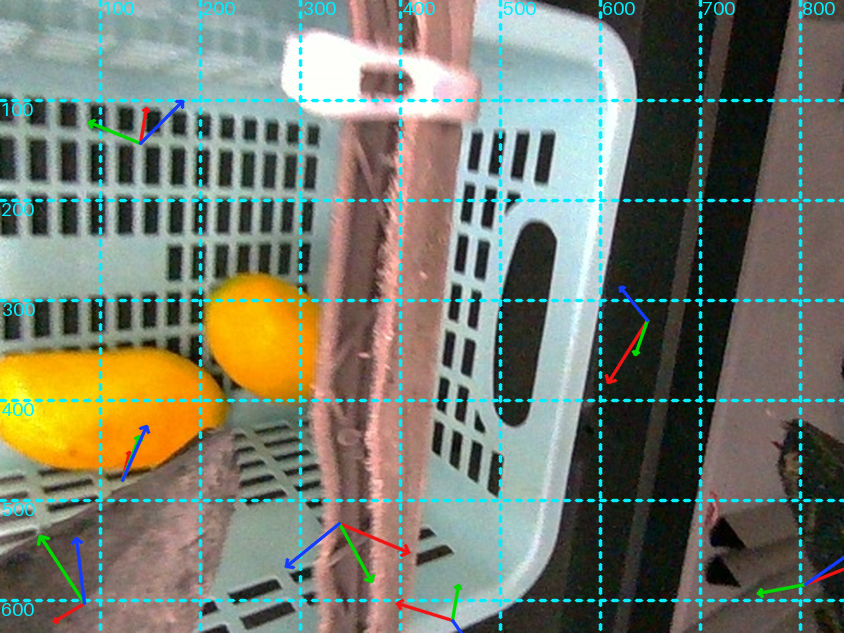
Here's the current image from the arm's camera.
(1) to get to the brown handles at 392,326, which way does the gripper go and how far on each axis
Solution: 17 mm left, 7 mm up, 16 mm forward
